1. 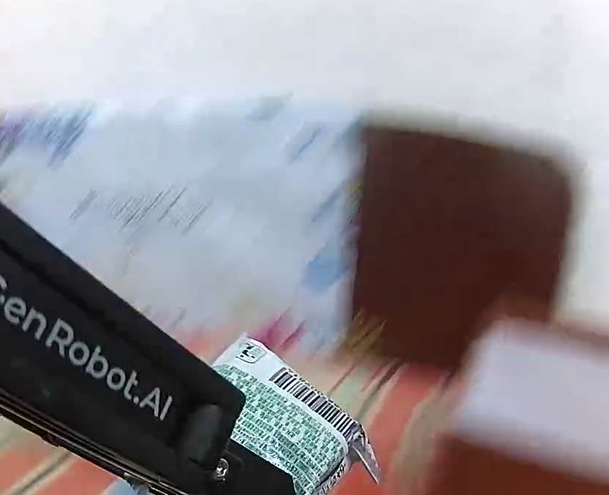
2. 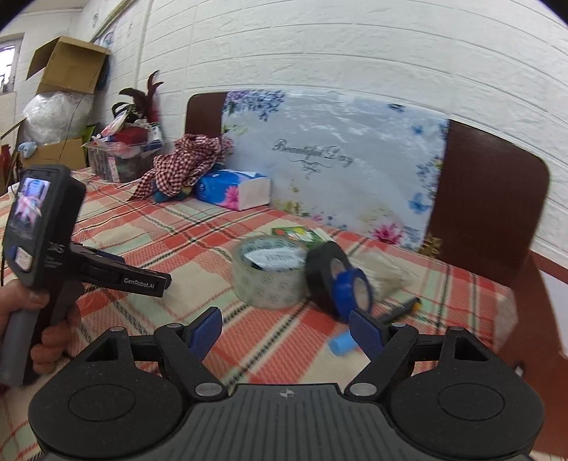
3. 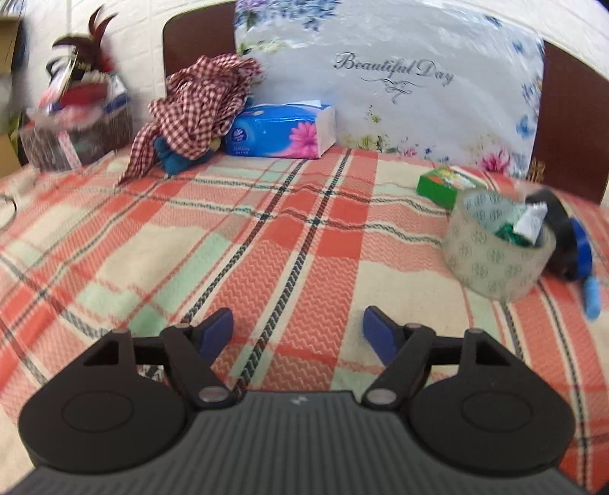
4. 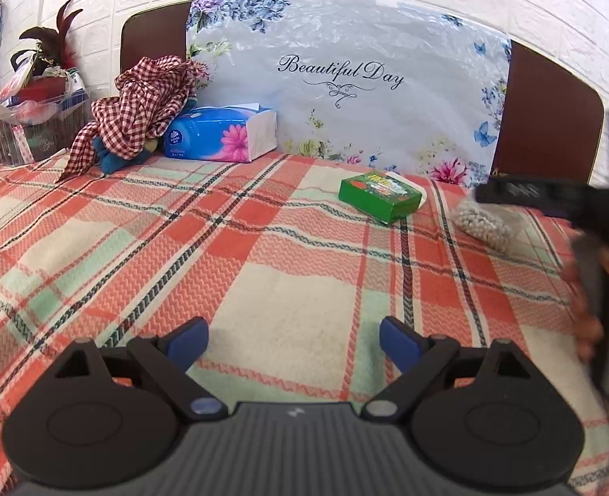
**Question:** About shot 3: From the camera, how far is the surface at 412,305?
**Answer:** Approximately 16.1 cm.

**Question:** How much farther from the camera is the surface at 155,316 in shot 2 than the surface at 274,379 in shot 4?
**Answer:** 10.4 cm.

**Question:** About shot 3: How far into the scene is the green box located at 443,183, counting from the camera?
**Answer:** Approximately 24.5 cm.

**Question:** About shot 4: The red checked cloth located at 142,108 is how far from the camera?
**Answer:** Approximately 29.1 cm.

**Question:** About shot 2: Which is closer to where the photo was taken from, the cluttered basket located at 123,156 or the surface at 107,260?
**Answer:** The surface at 107,260.

